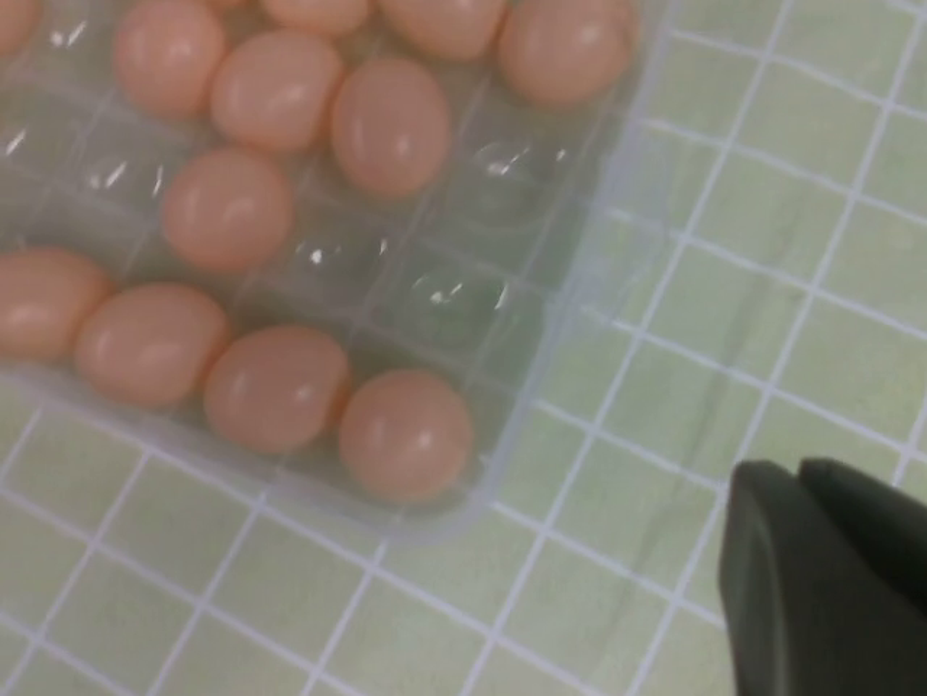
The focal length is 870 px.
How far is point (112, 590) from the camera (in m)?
0.322
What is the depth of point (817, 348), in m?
0.309
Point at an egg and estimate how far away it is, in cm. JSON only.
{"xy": [149, 347], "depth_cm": 30.1}
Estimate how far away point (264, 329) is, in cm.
30.9
